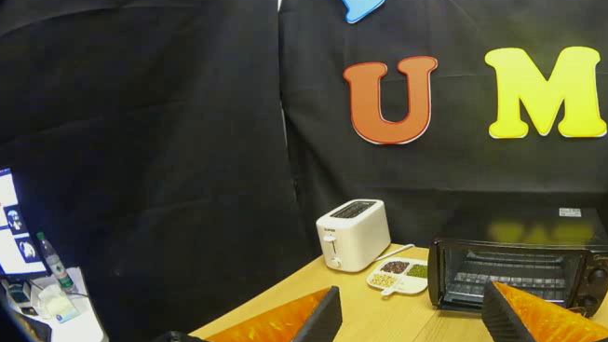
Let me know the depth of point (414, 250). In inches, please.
30.5
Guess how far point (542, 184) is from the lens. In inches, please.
23.9
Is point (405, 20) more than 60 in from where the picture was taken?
Nope.
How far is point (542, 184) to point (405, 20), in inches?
27.9
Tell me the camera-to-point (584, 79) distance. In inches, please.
19.0
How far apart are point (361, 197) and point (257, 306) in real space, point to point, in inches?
20.5
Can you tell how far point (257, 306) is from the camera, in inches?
25.4
